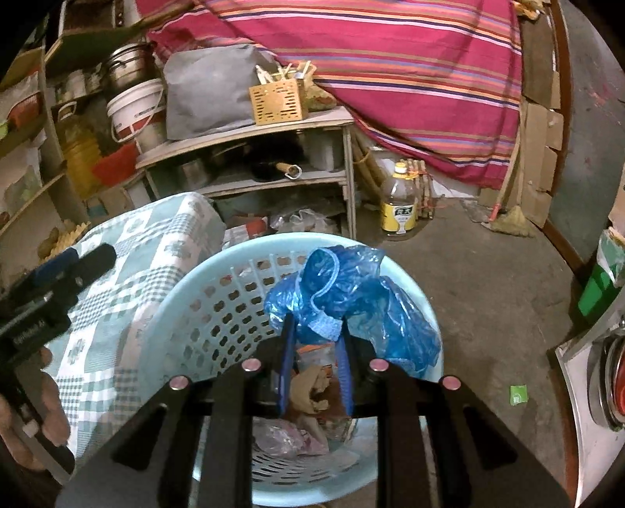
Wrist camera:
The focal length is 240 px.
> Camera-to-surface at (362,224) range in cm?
110.6cm
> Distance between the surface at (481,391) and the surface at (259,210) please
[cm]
108.8cm
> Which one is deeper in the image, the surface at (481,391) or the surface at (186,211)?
The surface at (481,391)
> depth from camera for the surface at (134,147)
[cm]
69.2cm
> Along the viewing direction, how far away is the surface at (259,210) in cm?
102.7cm
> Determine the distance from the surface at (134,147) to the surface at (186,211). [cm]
65.5cm
